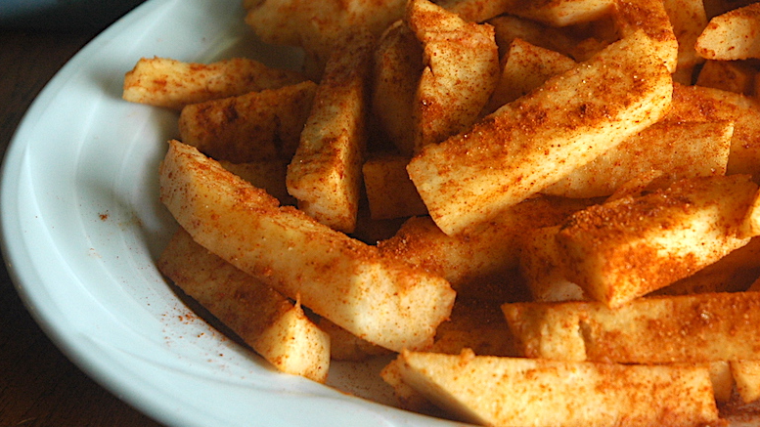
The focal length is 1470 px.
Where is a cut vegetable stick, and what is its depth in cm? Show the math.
Position in the image: (561, 393)
Edge pixels: (403, 378), (715, 405)
Span in the image = sqrt((715 - 403)^2 + (405 - 378)^2) = 313 px
Physical span: about 6.8 cm
Depth = focal length * physical span / span in the image = 1470 * 6.8 / 313 = 31.9 cm
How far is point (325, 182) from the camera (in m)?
0.35
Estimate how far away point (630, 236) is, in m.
0.32
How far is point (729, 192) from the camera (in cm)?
33.8
